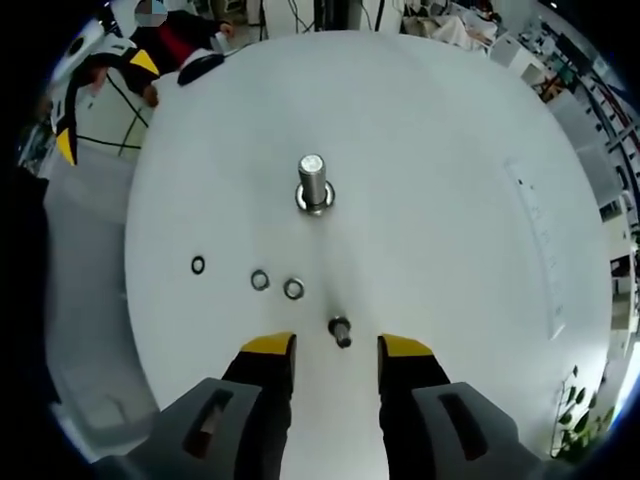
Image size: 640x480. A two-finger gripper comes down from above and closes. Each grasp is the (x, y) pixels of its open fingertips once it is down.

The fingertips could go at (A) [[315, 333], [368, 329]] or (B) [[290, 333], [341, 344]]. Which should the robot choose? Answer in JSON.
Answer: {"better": "A", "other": "finger_hits_object"}

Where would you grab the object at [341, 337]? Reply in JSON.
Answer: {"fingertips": [[321, 333], [362, 332]]}

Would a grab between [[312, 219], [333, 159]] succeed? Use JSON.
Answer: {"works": true}

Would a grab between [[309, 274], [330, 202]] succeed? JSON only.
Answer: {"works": false, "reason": "finger_hits_object"}

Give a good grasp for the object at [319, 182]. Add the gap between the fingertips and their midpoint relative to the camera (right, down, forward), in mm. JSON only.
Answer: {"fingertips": [[290, 182], [338, 188]], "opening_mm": 40, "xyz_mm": [-10, -48, 166]}

